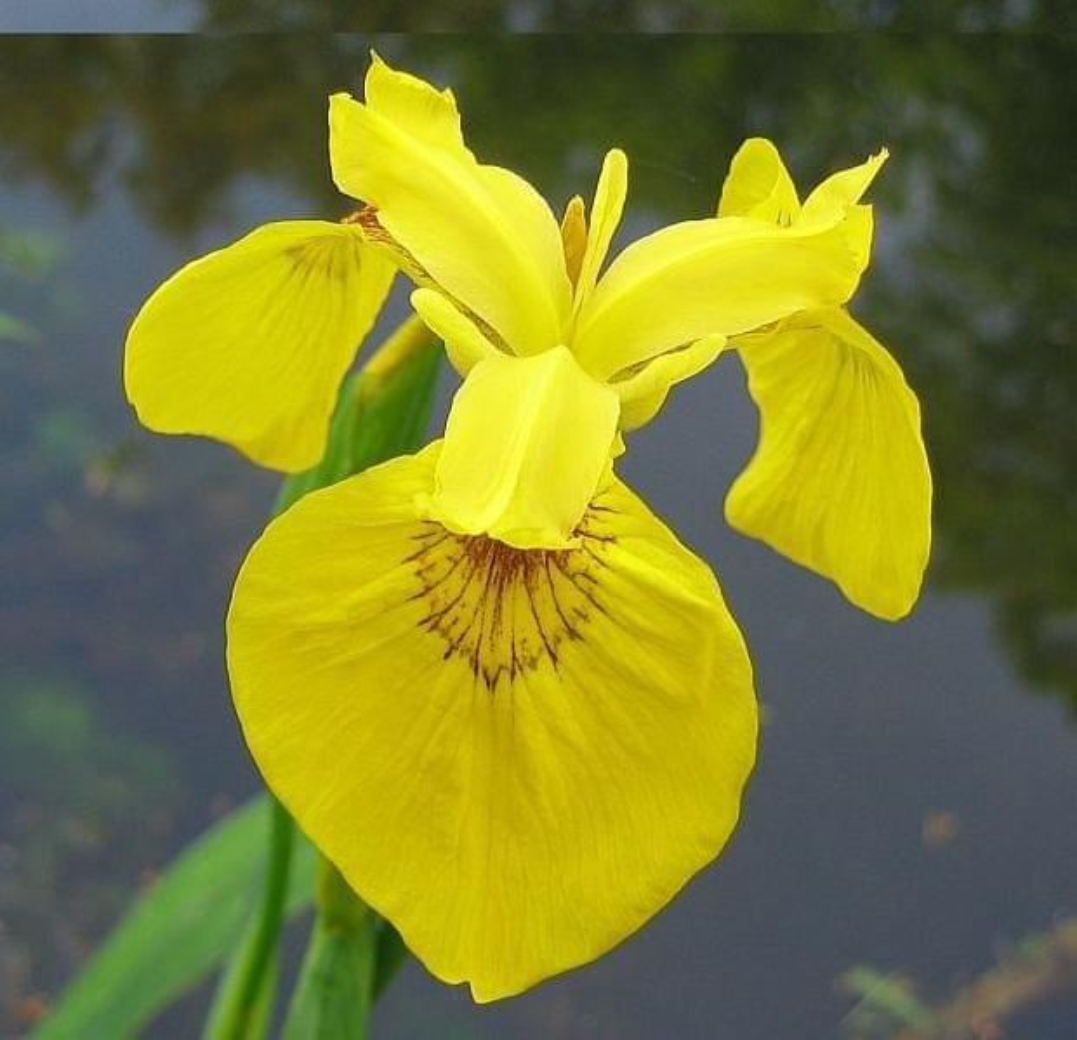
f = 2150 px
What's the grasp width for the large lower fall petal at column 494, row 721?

1.9 in

